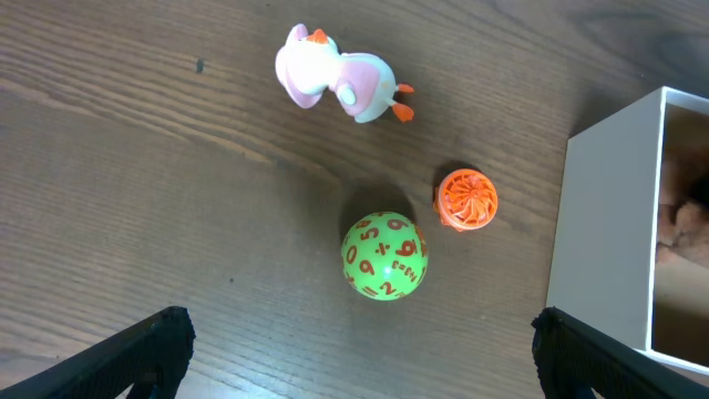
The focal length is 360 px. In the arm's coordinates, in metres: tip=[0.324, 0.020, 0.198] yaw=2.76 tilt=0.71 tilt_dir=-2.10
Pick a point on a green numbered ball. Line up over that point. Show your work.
Green numbered ball: at (384, 253)
Where the gripper would land: (323, 301)
Offset right in the image ≈ 0.038 m
Offset up in the image ≈ 0.035 m
Image right, in the arm's axes = (cos(yaw), sin(yaw)) = (cos(2.76), sin(2.76)) = (-0.928, 0.372)
Image up, in the arm's axes = (-sin(yaw), cos(yaw)) = (-0.372, -0.928)
Move = offset right · image right + offset up · image up = 0.038 · (-0.928, 0.372) + 0.035 · (-0.372, -0.928) = (-0.048, -0.018) m
Goal = tip + move = (0.324, 0.020) + (-0.048, -0.018) = (0.276, 0.002) m
Distance to move = √((-0.048)² + (-0.018)²) = 0.051 m
Lined up to begin with (within 0.02 m)? 0.051 ≥ 0.02, so no
